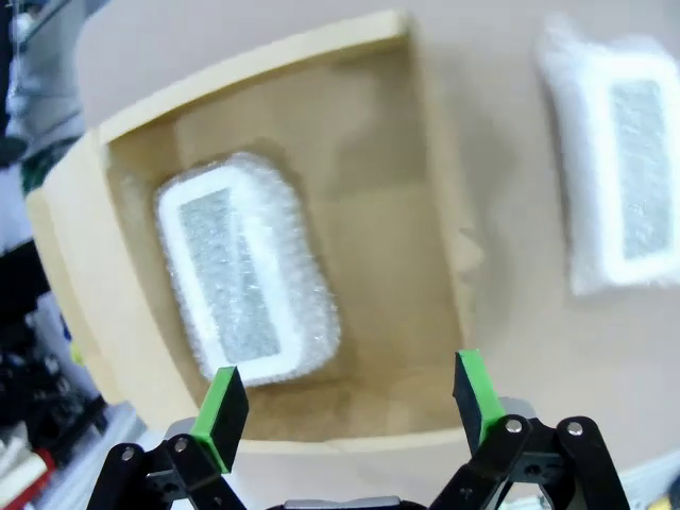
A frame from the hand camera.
Query: Find the distance between the spot at <276, 444> and the camera. Reply in plain English.
Result: The camera sees the spot at <276, 444> at a depth of 10 inches.
Query: Give the depth of the spot at <326, 476> relative to the camera. Reply in plain English.
Result: The z-distance from the camera to the spot at <326, 476> is 15 inches.
Query: Estimate the camera's range to the spot at <98, 298>. Reply in plain English.
Result: The depth of the spot at <98, 298> is 10 inches.
Query: Estimate how far from the lens the spot at <40, 114> is. Reply in plain English.
Result: The depth of the spot at <40, 114> is 50 inches.
